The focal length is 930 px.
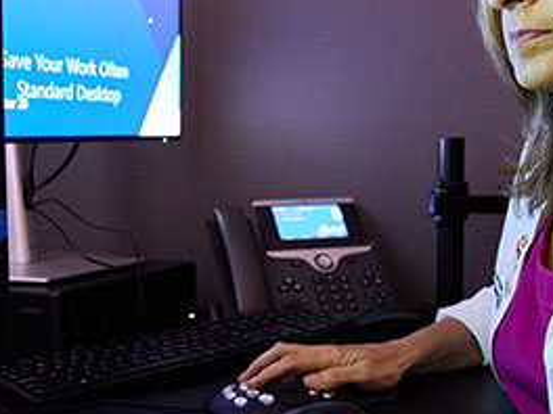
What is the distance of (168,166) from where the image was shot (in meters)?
1.73

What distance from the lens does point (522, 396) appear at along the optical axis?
1.09 m

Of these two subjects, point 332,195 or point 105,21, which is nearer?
point 105,21

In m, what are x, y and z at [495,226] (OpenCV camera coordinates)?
(0.43, 0.04, 1.77)

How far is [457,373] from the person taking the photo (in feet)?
3.83

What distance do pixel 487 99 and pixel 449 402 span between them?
0.87 m

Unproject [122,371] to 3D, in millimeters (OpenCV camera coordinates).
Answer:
(-167, 180, 1024)

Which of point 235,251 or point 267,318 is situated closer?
point 267,318

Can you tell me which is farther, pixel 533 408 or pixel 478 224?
pixel 478 224

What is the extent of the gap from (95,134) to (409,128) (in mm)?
610

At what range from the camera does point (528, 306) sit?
111cm

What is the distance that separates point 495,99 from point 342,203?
364mm

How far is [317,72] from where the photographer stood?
1.74 meters

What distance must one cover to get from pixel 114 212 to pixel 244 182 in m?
0.24

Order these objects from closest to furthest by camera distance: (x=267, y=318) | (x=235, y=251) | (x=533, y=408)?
(x=533, y=408), (x=267, y=318), (x=235, y=251)

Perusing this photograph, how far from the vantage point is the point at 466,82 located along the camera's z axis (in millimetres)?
1737

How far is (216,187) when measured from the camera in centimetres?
175

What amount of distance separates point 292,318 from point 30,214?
0.50 m

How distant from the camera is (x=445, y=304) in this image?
1.61 metres

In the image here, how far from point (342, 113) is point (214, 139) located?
24cm

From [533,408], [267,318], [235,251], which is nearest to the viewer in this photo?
[533,408]

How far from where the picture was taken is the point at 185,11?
174 centimetres

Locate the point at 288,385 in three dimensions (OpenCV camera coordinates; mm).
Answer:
(14, 199, 1023)
